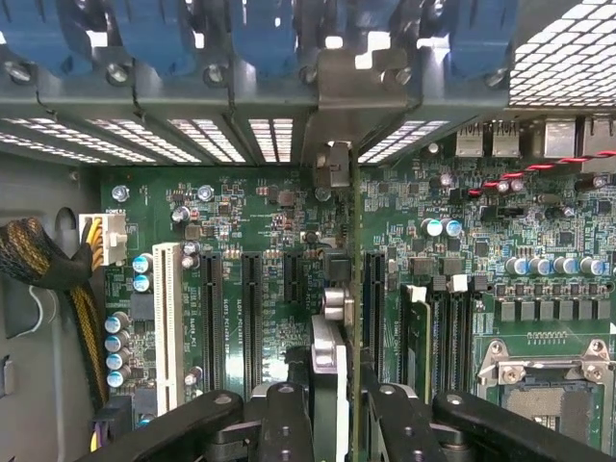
[request] Not the pixel distance, the real one: how far is the spot at x=251, y=97 from the spot at x=155, y=411?
A) 8.0 cm
B) 17.1 cm
[reply] B
[request] Not the pixel distance, the real one: how far is the spot at x=230, y=191 from the spot at x=409, y=246?
A) 9.5 cm
B) 6.4 cm
C) 4.3 cm
[reply] A
[request] Not the pixel distance, the real one: how far is the spot at x=95, y=439 from the spot at x=474, y=23?
A) 55.2 cm
B) 90.4 cm
C) 20.5 cm
D) 33.7 cm
[reply] C
[request] What's the camera depth reading for the spot at x=179, y=298?
A) 4.7 cm
B) 18.6 cm
C) 37.1 cm
D) 9.3 cm
[reply] B
